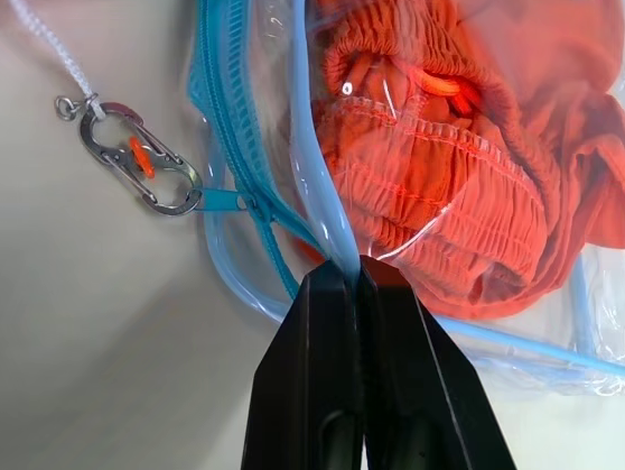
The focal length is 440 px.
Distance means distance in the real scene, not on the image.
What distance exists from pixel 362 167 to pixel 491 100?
0.183ft

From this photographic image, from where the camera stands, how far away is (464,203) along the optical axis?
125 millimetres

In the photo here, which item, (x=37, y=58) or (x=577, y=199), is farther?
(x=577, y=199)

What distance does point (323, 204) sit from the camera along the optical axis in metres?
0.09

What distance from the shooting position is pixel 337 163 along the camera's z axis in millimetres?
108

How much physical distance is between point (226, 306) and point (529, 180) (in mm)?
102

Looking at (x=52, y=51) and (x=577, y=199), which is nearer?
(x=52, y=51)

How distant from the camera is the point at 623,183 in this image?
0.16m

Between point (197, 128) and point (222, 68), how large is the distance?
0.056 ft

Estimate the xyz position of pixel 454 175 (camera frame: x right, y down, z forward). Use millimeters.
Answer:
(39, -16, 122)

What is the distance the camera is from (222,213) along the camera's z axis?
0.11m

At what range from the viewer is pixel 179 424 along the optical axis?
0.321 feet

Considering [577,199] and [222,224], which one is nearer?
[222,224]

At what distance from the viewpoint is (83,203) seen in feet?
0.32

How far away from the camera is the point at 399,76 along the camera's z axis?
0.391 ft

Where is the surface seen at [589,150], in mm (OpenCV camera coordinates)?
(102, -31, 163)

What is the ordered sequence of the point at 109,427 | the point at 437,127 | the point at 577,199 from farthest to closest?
1. the point at 577,199
2. the point at 437,127
3. the point at 109,427

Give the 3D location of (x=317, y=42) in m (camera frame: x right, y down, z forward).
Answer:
(0.001, -0.050, 0.115)

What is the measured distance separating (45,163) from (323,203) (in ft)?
0.20

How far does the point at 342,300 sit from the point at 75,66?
0.268 feet

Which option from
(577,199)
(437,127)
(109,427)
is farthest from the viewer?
(577,199)

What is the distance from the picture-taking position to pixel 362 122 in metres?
0.11

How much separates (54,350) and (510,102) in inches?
5.66
